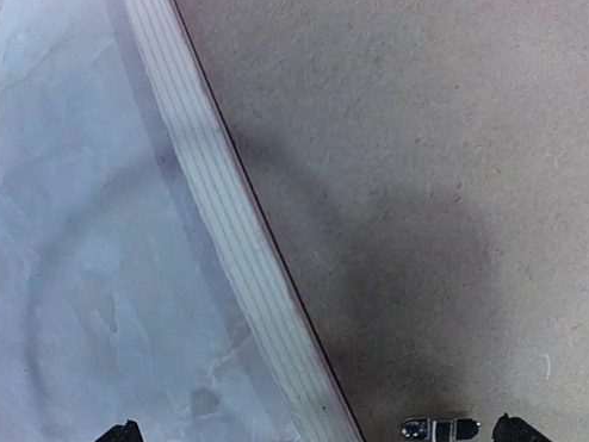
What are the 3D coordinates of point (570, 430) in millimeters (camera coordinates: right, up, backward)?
(90, -67, -104)

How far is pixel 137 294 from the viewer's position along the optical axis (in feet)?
0.435

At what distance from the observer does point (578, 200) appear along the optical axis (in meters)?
0.105

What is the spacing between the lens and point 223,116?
4.68 inches

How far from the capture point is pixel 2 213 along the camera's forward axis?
0.140m

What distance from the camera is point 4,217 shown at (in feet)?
0.460

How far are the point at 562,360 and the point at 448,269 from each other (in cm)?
4.8

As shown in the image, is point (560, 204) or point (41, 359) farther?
point (41, 359)

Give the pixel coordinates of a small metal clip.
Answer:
[439, 428]

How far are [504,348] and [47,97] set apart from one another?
0.592 ft

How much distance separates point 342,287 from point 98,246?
0.275 feet

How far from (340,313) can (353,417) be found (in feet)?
0.109

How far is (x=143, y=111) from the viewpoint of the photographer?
133 millimetres

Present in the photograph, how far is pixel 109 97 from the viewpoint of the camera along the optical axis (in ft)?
0.442

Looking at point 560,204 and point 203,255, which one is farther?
point 203,255

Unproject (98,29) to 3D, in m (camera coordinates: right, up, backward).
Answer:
(-0.074, 0.073, -0.136)

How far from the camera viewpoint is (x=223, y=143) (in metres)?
0.111
